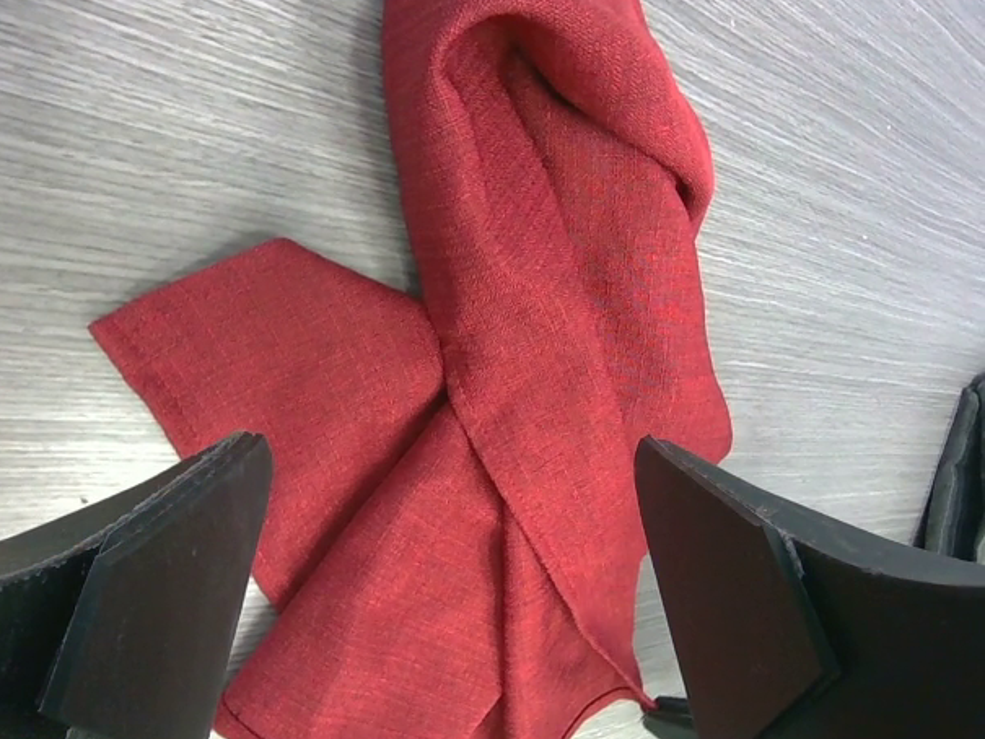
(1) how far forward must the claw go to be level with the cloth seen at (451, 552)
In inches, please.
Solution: 1in
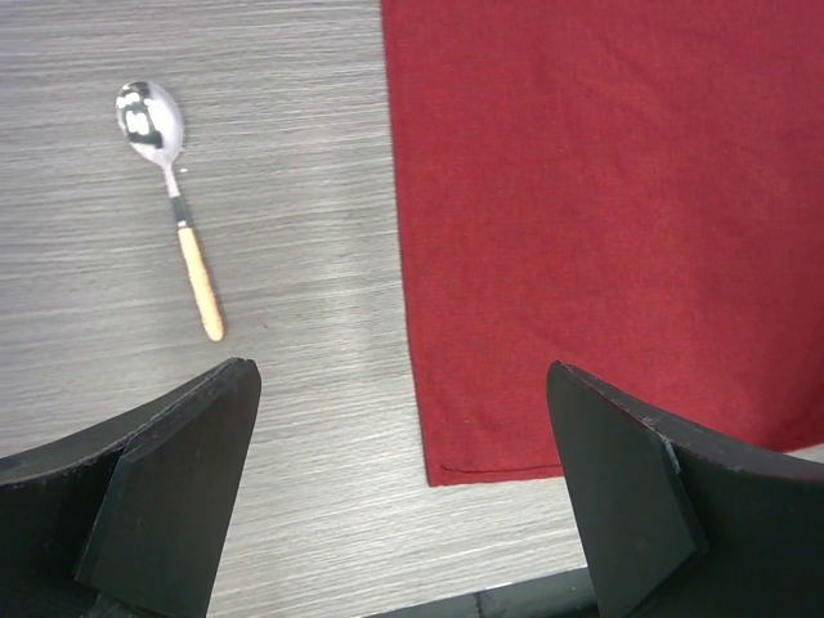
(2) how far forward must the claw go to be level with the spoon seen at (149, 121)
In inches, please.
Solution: 8in
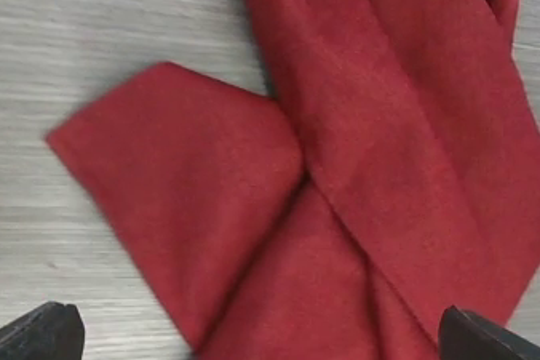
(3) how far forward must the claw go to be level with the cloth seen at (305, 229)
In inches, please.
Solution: 5in
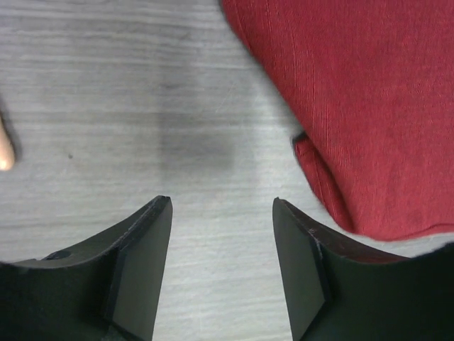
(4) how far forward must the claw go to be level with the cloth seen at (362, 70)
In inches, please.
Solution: 3in
